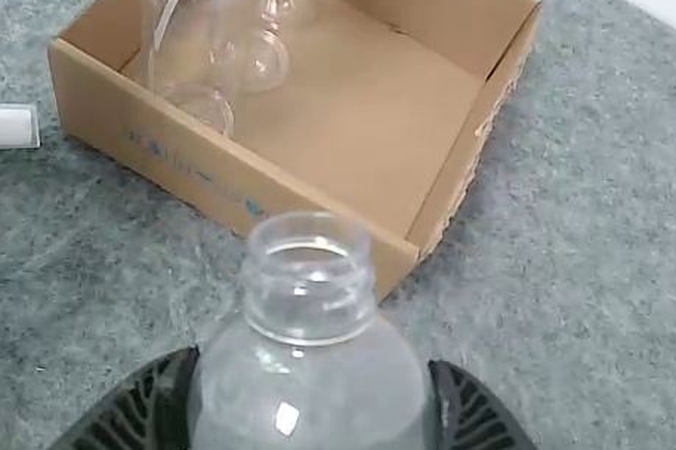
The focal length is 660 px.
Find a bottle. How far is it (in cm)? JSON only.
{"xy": [314, 410], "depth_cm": 11.4}
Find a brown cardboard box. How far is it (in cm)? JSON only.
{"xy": [373, 133], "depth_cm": 32.7}
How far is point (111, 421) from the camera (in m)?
0.108
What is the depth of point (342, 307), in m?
0.115
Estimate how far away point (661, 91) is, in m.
0.387
